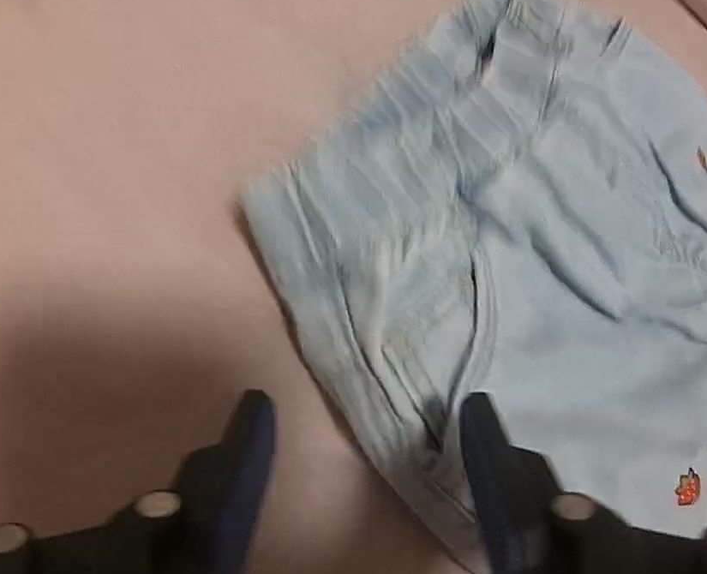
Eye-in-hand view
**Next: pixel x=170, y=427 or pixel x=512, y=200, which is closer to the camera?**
pixel x=170, y=427

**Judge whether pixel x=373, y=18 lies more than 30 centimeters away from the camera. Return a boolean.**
false

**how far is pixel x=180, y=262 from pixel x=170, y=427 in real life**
4.2 centimeters

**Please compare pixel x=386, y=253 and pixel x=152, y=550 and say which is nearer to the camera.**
pixel x=152, y=550

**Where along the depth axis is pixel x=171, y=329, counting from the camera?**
12.3 centimeters

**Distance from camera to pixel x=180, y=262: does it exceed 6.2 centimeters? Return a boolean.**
true

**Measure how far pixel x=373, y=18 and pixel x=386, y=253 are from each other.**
11.4 centimeters

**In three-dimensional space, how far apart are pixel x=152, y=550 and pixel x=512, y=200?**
13.8 centimeters

